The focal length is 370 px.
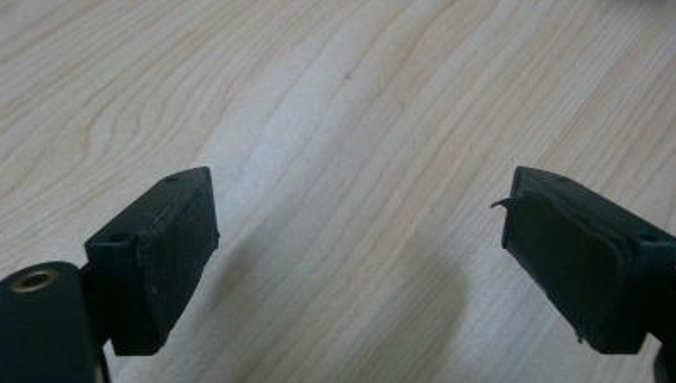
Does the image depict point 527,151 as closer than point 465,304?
No

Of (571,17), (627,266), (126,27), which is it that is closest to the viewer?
(627,266)

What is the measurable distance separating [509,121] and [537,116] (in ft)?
0.041

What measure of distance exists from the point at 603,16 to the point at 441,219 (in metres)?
0.136

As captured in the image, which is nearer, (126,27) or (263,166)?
(263,166)

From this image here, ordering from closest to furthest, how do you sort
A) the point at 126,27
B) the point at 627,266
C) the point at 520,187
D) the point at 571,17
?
the point at 627,266
the point at 520,187
the point at 126,27
the point at 571,17

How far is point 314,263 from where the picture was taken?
0.367 ft

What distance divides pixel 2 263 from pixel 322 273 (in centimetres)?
9.3

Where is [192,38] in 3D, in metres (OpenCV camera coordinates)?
(-0.058, -0.061, 0.146)

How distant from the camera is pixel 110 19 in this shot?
147mm

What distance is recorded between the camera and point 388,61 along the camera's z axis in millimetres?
147

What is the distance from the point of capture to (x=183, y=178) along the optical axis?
0.091 m

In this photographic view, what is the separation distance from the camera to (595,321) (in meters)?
0.070

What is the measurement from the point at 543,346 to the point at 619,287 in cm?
5.1

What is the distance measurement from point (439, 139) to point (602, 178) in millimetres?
60

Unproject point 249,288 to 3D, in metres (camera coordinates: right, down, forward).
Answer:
(-0.026, 0.029, 0.107)

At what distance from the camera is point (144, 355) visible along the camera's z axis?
0.069 metres

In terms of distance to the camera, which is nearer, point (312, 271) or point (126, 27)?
point (312, 271)

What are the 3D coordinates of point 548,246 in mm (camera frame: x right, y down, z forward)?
(48, 13, 84)

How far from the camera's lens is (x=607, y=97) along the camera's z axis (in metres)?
0.148

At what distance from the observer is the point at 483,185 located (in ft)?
0.416

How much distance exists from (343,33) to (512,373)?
0.135 m

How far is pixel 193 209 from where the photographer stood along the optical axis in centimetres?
8.5
